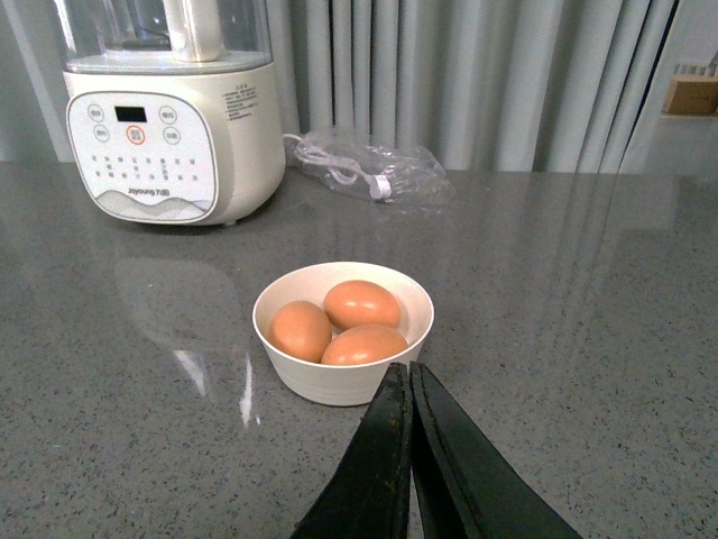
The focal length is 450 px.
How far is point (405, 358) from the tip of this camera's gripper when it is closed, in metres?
0.169

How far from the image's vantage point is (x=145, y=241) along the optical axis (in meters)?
0.490

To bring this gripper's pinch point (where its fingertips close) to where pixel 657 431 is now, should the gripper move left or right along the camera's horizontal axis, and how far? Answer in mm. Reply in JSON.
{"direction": "right", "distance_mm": 173}

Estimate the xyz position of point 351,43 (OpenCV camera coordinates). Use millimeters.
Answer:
(-12, -329, 630)

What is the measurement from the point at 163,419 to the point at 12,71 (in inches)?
28.38

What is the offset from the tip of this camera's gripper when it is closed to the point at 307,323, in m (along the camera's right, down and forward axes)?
(-0.042, 0.010, 0.193)

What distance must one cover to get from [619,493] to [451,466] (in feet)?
0.735

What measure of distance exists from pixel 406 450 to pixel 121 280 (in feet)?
1.374

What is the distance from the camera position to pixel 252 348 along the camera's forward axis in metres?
0.336

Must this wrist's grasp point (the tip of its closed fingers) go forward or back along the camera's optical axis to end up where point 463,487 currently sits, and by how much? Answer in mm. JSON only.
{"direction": "back", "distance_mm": 36}

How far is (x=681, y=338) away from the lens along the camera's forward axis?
1.135 feet

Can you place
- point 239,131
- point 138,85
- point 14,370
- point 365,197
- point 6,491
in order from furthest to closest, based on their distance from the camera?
1. point 365,197
2. point 239,131
3. point 138,85
4. point 14,370
5. point 6,491

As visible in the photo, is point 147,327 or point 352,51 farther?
point 352,51

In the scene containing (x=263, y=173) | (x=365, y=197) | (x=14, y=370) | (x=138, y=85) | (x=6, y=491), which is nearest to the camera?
(x=6, y=491)

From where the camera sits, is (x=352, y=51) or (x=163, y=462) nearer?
(x=163, y=462)

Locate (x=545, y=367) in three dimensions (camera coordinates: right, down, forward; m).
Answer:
(0.133, 0.066, 0.318)

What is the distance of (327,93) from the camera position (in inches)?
26.14

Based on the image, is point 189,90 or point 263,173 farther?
point 263,173

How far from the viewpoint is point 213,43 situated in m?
0.431

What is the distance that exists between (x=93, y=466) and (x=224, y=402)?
7.8 cm

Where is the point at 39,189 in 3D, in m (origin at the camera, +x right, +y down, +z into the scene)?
(-0.463, -0.124, 0.639)

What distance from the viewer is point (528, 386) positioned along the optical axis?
0.302 meters

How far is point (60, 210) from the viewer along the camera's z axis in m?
0.571

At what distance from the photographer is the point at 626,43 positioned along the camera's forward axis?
23.66 inches

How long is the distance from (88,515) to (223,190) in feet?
1.057

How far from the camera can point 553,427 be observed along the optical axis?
27.2 cm

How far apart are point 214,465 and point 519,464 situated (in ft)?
0.561
